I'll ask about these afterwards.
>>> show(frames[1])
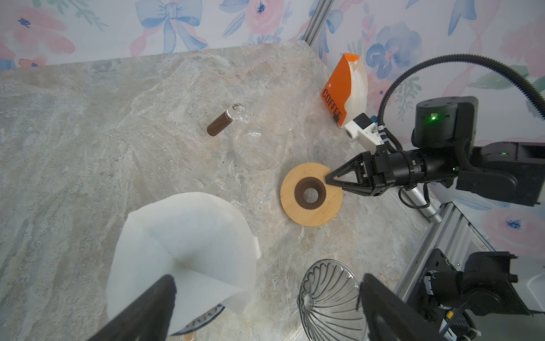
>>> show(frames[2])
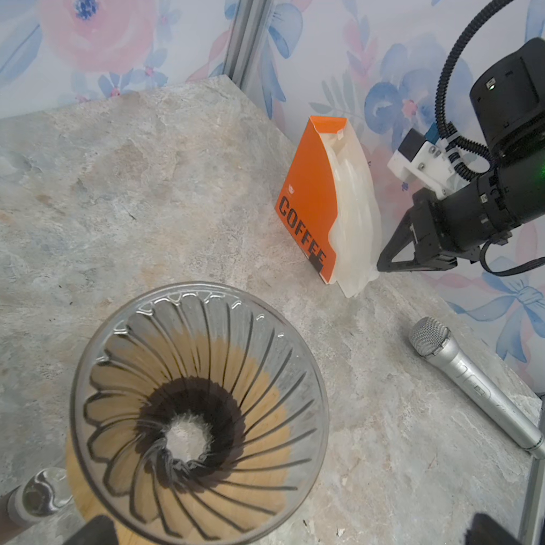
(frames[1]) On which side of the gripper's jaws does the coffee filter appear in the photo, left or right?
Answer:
Left.
